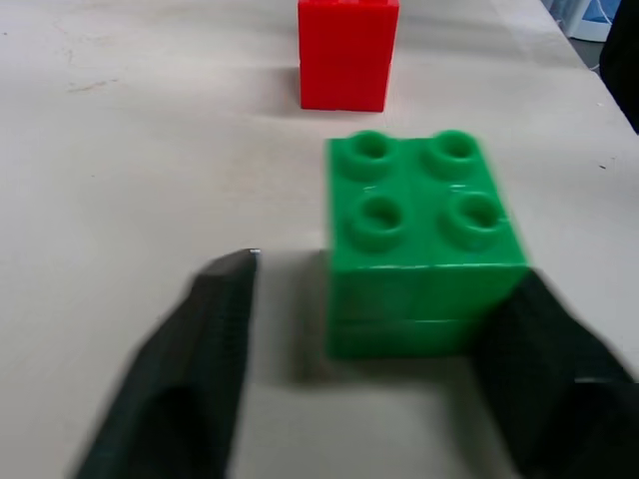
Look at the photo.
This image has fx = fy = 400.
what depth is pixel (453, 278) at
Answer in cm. Roughly 7.0 centimetres from the viewpoint.
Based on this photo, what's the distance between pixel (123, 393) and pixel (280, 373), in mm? ~33 millimetres
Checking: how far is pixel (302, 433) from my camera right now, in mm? It's roughly 78 millimetres from the lens.
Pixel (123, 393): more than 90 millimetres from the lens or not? nope
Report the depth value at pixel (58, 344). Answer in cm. That's 9.1 centimetres.
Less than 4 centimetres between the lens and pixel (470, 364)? nope
